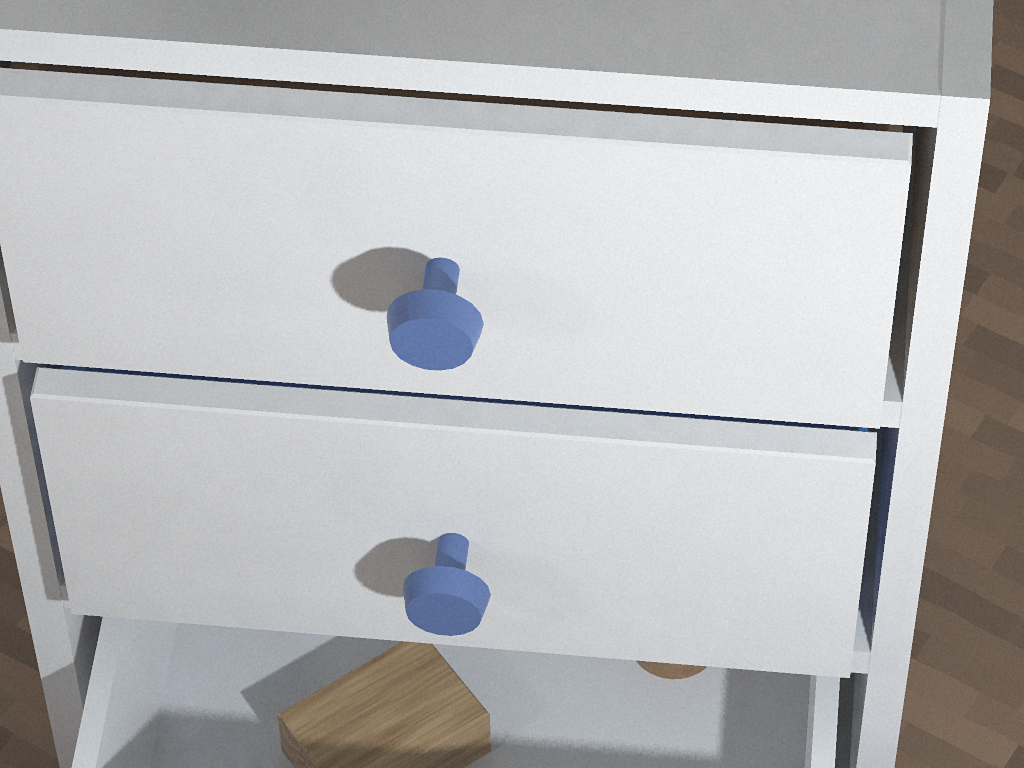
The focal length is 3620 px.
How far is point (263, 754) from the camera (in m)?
1.337
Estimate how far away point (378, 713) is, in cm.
131.5
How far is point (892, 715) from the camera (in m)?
1.229
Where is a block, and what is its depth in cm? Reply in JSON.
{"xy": [389, 716], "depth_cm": 131.4}
